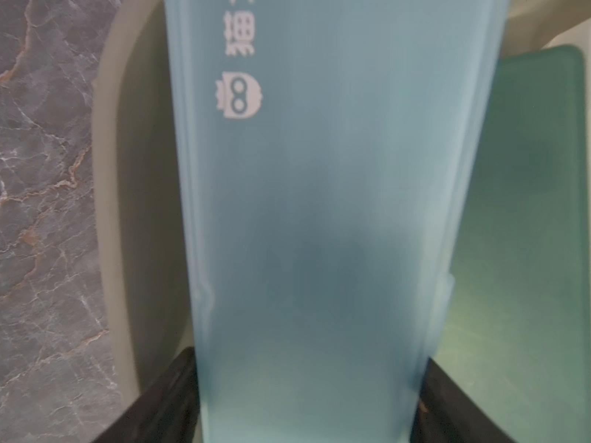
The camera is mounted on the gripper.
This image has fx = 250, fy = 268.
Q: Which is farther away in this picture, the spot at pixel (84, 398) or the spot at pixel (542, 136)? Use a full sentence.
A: Between the spot at pixel (84, 398) and the spot at pixel (542, 136), the object deeper in the scene is the spot at pixel (84, 398).
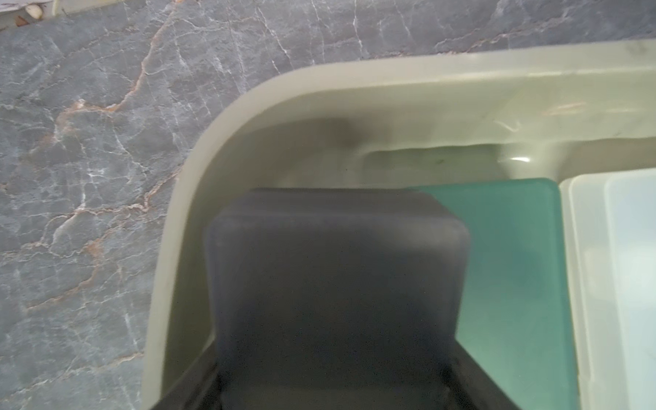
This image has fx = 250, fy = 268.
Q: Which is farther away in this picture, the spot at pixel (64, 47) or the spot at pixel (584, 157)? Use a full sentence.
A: Between the spot at pixel (64, 47) and the spot at pixel (584, 157), the object deeper in the scene is the spot at pixel (64, 47).
